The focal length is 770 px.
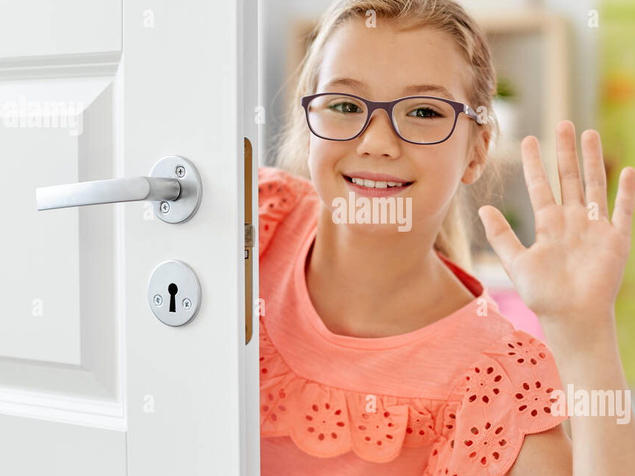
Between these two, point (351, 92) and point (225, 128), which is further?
point (351, 92)

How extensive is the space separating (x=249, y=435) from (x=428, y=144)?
1.36 ft

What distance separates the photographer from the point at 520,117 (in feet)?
6.90

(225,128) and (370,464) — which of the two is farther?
(370,464)

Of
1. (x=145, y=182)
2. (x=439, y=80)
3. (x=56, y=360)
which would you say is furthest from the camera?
(x=439, y=80)

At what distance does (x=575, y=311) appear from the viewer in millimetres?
760

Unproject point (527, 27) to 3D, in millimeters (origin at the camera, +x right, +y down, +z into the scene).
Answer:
(572, -572, 2077)

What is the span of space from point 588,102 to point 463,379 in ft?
4.91

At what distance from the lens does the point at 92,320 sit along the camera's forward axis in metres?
0.70

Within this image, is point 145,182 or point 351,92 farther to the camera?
point 351,92

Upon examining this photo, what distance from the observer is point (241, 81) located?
62 cm

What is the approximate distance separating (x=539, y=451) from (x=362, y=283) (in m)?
0.29

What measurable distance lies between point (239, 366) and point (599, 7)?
73.8 inches

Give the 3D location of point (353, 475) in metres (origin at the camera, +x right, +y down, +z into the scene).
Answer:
(0.04, 0.29, 0.94)

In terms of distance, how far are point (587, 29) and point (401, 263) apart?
147cm

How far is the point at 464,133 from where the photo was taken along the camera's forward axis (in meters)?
0.92

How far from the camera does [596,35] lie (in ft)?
6.99

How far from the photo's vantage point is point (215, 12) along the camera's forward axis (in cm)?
62

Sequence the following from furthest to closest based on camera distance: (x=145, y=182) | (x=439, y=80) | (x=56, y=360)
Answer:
(x=439, y=80), (x=56, y=360), (x=145, y=182)

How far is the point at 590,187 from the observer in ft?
2.51

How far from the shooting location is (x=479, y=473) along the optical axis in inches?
32.8

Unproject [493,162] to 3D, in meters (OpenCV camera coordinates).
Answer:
(0.24, -0.10, 1.04)

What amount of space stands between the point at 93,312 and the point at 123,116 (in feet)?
0.57
